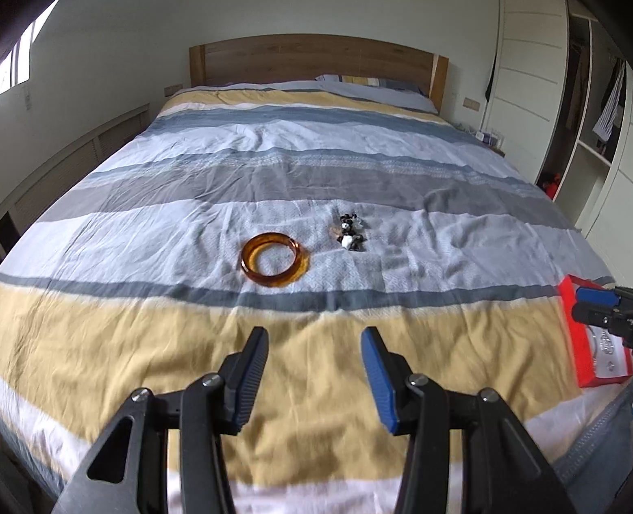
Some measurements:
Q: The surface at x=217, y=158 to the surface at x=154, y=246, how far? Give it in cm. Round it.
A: 33 cm.
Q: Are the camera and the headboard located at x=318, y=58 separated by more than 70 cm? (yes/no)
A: Yes.
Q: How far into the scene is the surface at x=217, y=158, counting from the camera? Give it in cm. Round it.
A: 54 cm.
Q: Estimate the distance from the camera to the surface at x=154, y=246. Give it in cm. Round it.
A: 30 cm.
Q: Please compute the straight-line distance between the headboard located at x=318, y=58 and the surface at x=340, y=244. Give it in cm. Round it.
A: 165 cm.
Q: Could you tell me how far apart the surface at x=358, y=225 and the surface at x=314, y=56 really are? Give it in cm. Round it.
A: 161 cm.
